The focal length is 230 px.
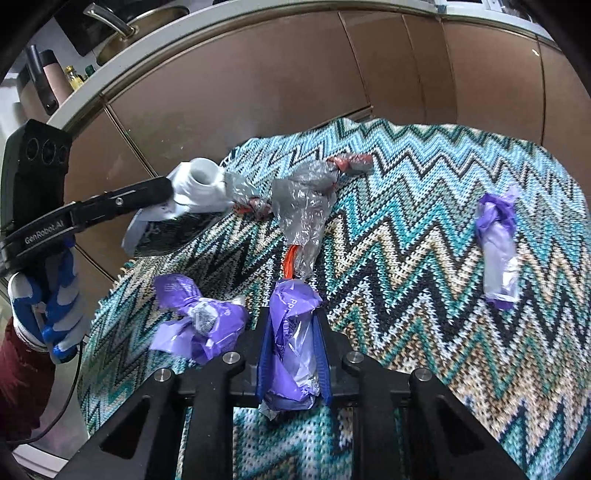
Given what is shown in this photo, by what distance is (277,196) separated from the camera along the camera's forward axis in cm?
20.6

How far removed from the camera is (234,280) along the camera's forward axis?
198mm

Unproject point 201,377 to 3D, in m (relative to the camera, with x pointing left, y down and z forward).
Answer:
(0.031, 0.041, 0.065)

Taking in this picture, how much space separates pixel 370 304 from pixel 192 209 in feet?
0.44

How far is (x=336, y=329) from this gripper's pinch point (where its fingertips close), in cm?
3.0

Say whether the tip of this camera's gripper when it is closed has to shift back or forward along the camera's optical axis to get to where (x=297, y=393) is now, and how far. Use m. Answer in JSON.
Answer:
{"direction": "back", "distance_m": 0.039}

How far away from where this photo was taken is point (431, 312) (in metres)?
0.12

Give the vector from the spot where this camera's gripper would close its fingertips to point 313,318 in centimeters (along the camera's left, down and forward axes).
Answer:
(-1.0, -0.6, -2.0)

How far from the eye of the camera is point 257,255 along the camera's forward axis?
207 mm

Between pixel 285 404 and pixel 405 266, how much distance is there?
11.9 cm

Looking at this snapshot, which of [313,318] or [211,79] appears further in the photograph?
[211,79]

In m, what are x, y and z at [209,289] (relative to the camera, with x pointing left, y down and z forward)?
(0.078, 0.031, 0.203)

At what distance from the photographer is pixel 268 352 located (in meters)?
0.09

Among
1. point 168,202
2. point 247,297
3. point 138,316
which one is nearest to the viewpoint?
point 168,202

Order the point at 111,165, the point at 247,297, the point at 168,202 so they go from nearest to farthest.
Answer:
the point at 168,202
the point at 247,297
the point at 111,165

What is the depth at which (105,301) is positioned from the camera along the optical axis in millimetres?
246

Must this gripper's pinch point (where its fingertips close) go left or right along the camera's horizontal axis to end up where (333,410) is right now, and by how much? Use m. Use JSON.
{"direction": "right", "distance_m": 0.022}

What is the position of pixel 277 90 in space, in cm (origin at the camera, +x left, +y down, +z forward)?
(3.0, -35.9, 39.2)

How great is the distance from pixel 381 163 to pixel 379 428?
0.26 metres

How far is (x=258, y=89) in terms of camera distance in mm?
374

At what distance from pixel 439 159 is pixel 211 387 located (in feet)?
0.93

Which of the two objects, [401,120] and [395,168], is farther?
[401,120]

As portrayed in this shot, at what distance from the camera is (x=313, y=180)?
0.19m

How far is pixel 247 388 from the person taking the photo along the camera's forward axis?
66 millimetres

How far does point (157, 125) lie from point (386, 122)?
0.41 metres

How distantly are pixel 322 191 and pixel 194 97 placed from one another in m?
0.36

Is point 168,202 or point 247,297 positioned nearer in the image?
point 168,202
